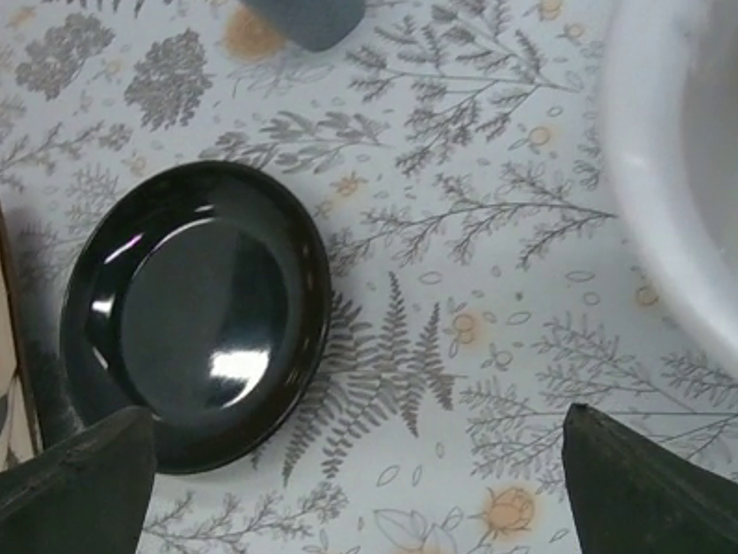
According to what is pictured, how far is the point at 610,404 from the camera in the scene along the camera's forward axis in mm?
298

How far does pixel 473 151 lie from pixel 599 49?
0.073 meters

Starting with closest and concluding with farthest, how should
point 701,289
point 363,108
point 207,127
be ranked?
point 701,289 → point 363,108 → point 207,127

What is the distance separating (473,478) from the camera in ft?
1.008

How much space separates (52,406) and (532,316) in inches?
10.27

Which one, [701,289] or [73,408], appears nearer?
[701,289]

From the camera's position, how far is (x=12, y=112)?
1.540 feet

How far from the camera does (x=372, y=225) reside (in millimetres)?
358

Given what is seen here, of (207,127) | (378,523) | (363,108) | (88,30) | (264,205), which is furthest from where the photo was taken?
(88,30)

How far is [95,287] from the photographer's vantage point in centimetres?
36.6

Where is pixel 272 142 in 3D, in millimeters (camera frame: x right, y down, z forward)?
(-51, -71, 393)

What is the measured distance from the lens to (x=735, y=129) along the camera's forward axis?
0.945 feet

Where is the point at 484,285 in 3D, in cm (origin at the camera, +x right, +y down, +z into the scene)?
(5.2, 0.4, 33.0)

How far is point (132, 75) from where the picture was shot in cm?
44.2

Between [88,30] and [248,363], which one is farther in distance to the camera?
[88,30]

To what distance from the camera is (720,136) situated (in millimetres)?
286

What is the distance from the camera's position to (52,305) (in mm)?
413

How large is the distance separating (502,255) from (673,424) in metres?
0.102

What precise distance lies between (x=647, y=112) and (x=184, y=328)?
248 mm

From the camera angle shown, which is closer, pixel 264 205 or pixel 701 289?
pixel 701 289

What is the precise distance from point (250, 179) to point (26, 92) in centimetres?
21.8

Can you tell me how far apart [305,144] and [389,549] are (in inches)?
8.10

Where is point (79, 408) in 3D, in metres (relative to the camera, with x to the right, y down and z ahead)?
(-0.142, 0.064, 0.351)
